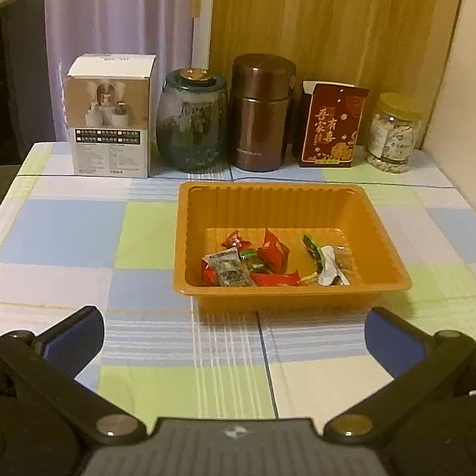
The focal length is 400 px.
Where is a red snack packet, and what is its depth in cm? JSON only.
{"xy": [273, 252], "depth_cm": 51.2}
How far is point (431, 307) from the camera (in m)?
0.488
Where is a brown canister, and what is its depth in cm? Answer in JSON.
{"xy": [265, 79], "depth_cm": 63.2}
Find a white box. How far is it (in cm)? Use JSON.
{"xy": [106, 92], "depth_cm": 57.4}
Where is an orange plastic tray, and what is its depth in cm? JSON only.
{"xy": [339, 215], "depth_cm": 59.7}
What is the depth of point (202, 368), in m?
0.401
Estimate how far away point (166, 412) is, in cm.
35.4
